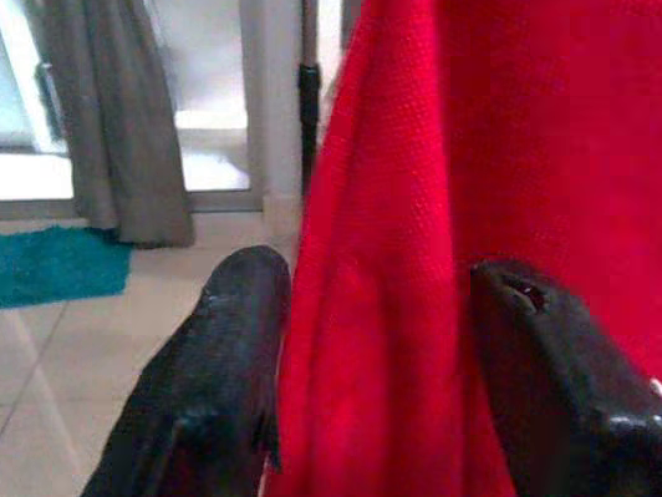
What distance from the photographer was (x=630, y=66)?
0.086 m

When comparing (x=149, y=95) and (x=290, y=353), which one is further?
(x=149, y=95)

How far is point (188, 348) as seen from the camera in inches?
2.56

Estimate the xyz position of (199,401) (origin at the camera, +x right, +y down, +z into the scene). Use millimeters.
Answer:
(-15, 17, 58)

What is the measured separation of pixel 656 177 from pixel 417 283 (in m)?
0.048

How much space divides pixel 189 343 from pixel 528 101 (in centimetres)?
7.1

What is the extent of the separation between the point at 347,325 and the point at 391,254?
0.018 m

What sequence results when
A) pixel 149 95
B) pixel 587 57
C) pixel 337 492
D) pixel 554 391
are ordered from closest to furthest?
pixel 554 391 → pixel 587 57 → pixel 337 492 → pixel 149 95

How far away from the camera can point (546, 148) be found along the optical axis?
93mm

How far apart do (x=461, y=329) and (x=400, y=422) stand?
0.087 ft

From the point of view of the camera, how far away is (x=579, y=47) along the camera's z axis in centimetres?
8.6

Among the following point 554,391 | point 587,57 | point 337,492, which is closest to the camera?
point 554,391

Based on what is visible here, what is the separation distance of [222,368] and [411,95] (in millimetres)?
56

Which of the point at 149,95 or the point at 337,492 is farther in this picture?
the point at 149,95

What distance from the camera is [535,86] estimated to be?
90 millimetres

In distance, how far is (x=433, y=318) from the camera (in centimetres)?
9.9

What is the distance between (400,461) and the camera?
112 millimetres

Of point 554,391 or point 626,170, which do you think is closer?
point 554,391

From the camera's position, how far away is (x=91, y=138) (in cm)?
114.6

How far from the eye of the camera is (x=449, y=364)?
10.1 centimetres

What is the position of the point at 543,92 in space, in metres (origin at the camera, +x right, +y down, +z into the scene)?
(0.038, -0.028, 0.090)

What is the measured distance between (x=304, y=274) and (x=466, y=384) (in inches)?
1.54

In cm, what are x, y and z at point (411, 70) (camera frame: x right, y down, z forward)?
(1.4, -3.1, 8.6)
